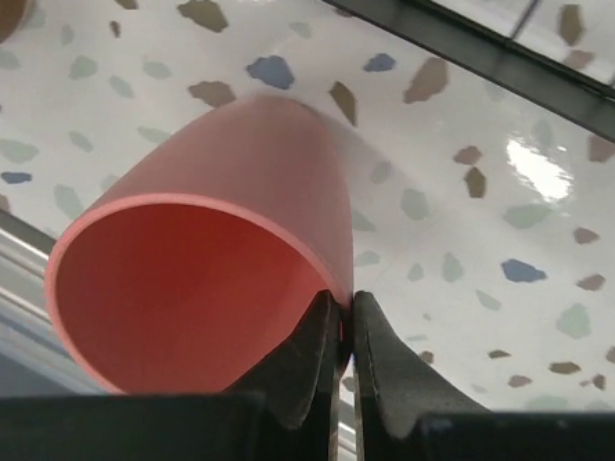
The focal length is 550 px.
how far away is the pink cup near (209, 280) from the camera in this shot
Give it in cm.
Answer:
19.5 centimeters
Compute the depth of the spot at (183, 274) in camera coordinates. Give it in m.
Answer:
0.189 meters
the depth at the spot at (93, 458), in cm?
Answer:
3.3 centimeters
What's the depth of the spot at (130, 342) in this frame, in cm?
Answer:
16.3 centimeters
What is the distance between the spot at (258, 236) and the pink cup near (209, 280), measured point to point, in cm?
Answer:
3.0 centimeters
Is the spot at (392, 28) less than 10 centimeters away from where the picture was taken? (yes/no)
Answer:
No
